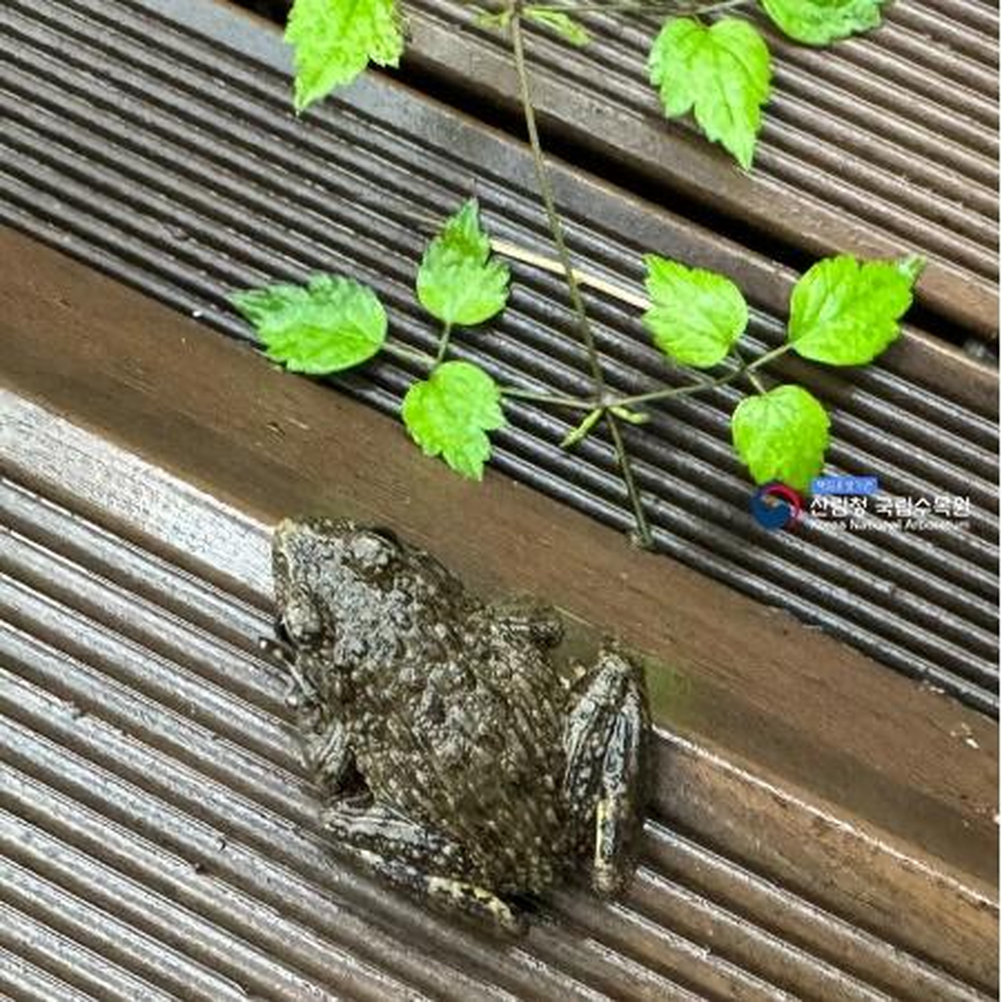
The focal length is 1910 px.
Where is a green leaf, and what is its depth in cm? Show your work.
Pixel: (713, 79)
Opposite edges: (673, 18), (753, 154)
Size in the image = sqrt((753 - 673)^2 + (154 - 18)^2) = 158 px
Actual size: about 1.8 cm
Depth = focal length * actual size / size in the image = 1910 * 1.8 / 158 = 21.8 cm
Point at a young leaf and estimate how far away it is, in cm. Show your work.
Pixel: (317, 323)
Opposite edges: (237, 308), (384, 330)
Size in the image = sqrt((384 - 237)^2 + (330 - 308)^2) = 149 px
Actual size: about 1.8 cm
Depth = focal length * actual size / size in the image = 1910 * 1.8 / 149 = 23.1 cm
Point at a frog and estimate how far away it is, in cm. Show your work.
Pixel: (455, 727)
Opposite edges: (272, 539), (620, 891)
Size in the image = sqrt((620 - 272)^2 + (891 - 539)^2) = 495 px
Actual size: about 5.4 cm
Depth = focal length * actual size / size in the image = 1910 * 5.4 / 495 = 20.8 cm
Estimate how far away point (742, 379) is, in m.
0.230
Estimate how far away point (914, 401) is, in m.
0.229
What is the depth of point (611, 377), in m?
0.232
